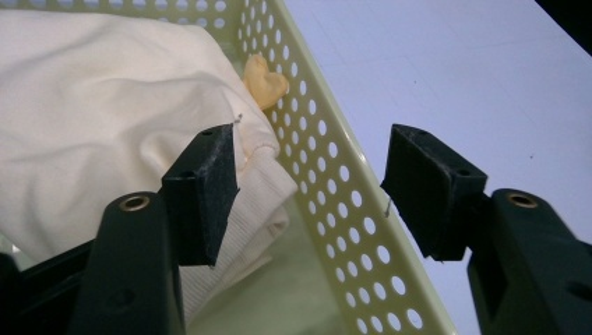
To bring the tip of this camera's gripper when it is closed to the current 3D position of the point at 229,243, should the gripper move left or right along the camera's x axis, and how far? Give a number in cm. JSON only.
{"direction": "left", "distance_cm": 3.5}

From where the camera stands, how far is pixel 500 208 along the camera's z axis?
73 millimetres

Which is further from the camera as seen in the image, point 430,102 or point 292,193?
point 430,102

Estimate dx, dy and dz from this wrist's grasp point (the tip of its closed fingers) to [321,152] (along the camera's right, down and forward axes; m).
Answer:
(0.012, -0.005, 0.089)

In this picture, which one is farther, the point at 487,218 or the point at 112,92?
the point at 112,92

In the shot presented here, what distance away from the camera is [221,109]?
181 mm

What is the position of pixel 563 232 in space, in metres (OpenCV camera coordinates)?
(0.058, 0.014, 0.065)

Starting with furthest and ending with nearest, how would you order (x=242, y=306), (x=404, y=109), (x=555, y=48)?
(x=555, y=48), (x=404, y=109), (x=242, y=306)

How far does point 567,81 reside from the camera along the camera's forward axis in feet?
1.44

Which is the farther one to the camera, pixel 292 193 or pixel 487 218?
pixel 292 193

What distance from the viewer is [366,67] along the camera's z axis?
1.083ft

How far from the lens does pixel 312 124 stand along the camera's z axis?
0.668 feet

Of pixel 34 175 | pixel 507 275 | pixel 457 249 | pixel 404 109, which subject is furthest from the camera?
pixel 404 109

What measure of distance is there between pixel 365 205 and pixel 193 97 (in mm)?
122

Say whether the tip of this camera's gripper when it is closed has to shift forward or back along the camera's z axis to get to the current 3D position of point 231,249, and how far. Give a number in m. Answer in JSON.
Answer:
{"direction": "forward", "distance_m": 0.033}

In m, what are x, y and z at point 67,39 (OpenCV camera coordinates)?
(-0.150, -0.084, 0.197)

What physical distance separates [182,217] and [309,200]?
144 mm

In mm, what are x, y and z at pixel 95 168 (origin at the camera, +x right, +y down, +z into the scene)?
(-105, 0, 158)

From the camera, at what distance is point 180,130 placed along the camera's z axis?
6.86 inches

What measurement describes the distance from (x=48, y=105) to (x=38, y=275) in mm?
143

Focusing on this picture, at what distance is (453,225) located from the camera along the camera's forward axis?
3.28 inches

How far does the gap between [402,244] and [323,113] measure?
0.297ft

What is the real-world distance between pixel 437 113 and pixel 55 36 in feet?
1.10

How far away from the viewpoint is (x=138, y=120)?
17.3 centimetres

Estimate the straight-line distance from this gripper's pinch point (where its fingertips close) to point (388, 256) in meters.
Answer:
0.08

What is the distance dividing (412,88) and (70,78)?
306 mm

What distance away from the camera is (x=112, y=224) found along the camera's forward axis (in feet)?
0.23
